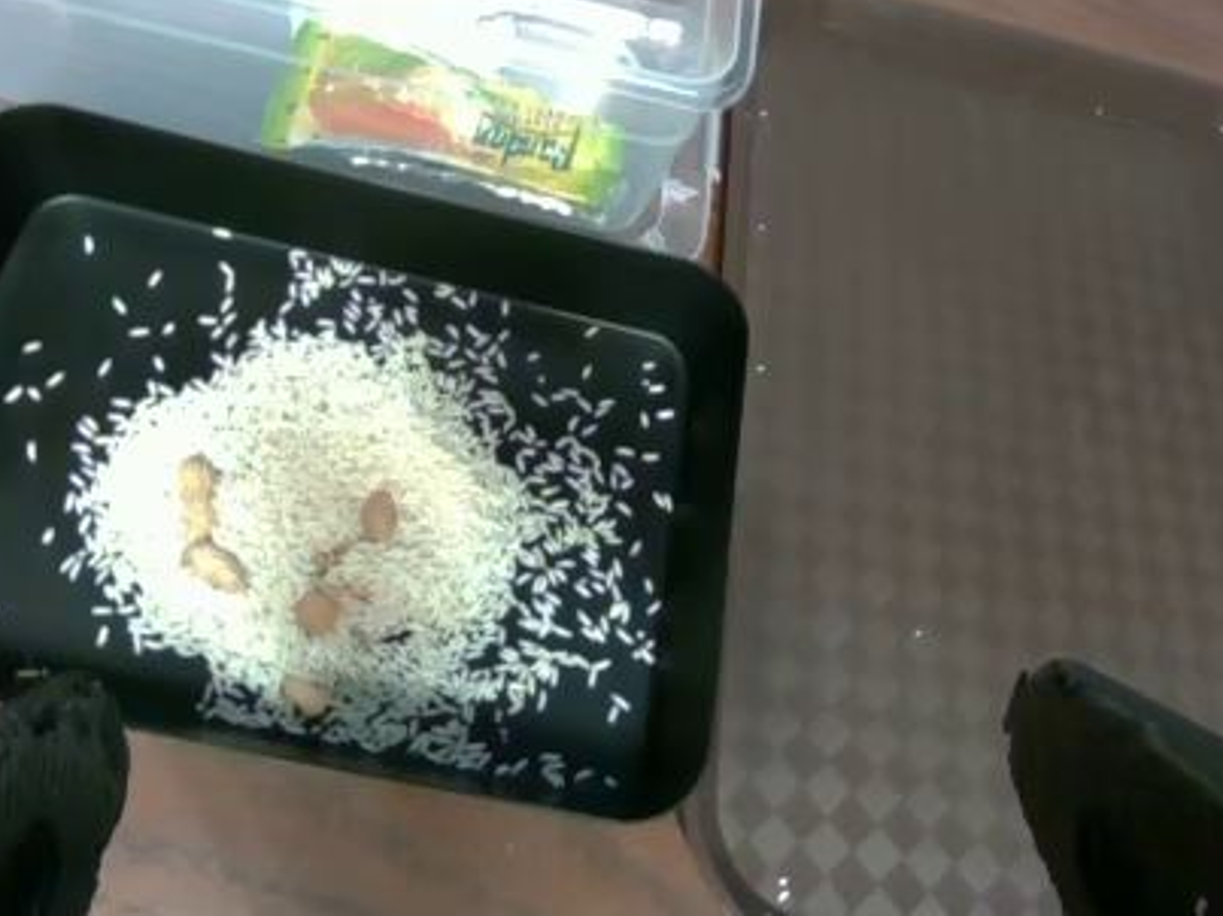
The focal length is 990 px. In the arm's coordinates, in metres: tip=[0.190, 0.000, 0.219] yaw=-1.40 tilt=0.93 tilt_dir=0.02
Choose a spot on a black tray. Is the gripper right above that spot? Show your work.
Black tray: at (62, 174)
Spot straight below the gripper: (398, 811)
Error right in the picture: about -0.139 m
Error up in the picture: about 0.208 m
Picture right, in the arm's axes = (cos(yaw), sin(yaw)) = (cos(-1.40), sin(-1.40)) = (0.170, -0.985)
Picture up, in the arm's axes = (-sin(yaw), cos(yaw)) = (0.985, 0.170)
Move = error right * picture right + error up * picture up = -0.139 * (0.170, -0.985) + 0.208 * (0.985, 0.170) = (0.181, 0.172) m
New position = tip + move = (0.190, 0.000) + (0.181, 0.172) = (0.371, 0.172) m
Distance to move = sqrt(0.181^2 + 0.172^2) = 0.250 m
Lined up (within 0.02 m)? 0.250 >= 0.02, so no
